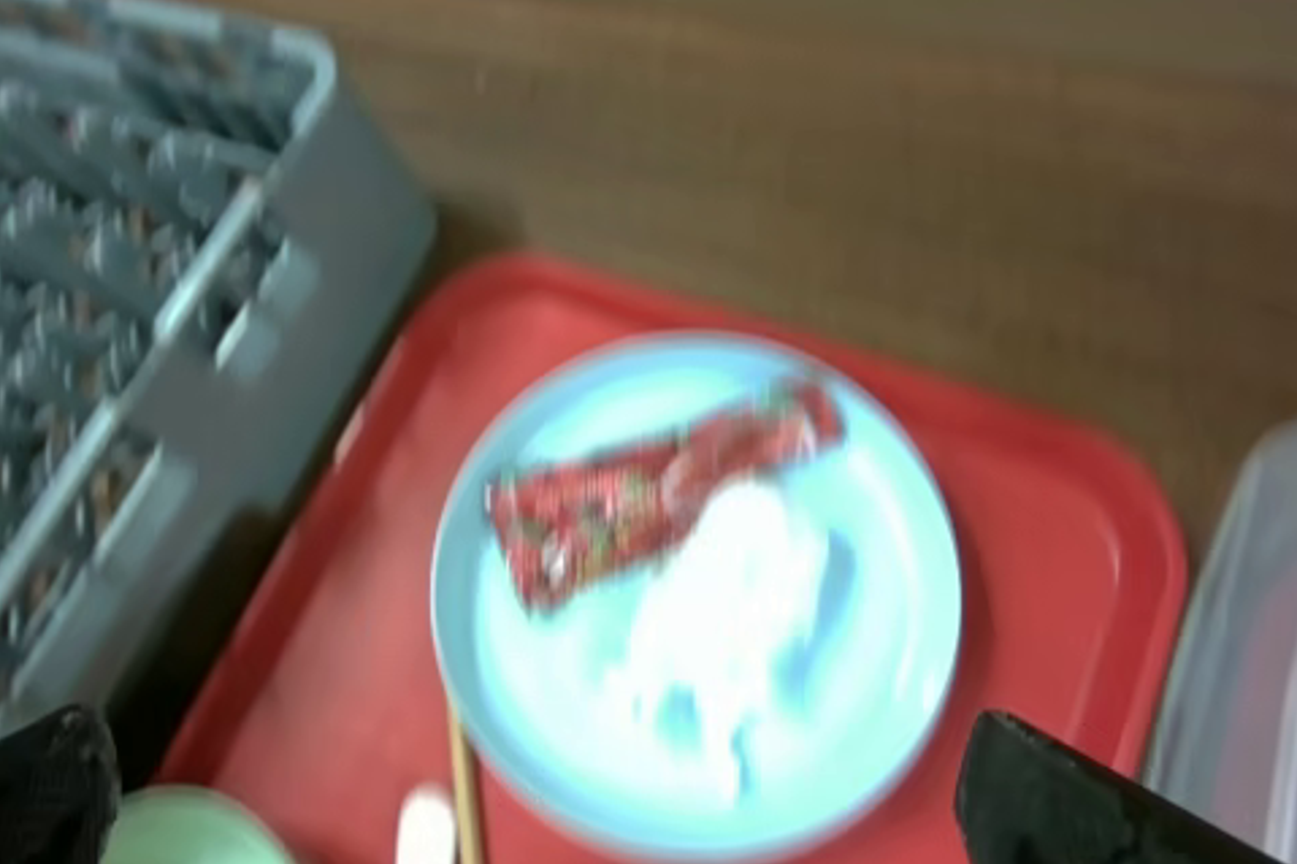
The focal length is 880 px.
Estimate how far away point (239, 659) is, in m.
0.35
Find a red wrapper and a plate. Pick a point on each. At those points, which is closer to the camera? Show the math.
Red wrapper: at (588, 515), depth ≈ 33.2 cm
Plate: at (829, 754), depth ≈ 28.3 cm
Compare the depths: 28.3 < 33.2
Answer: plate
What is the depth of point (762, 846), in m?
0.28
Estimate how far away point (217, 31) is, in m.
0.36
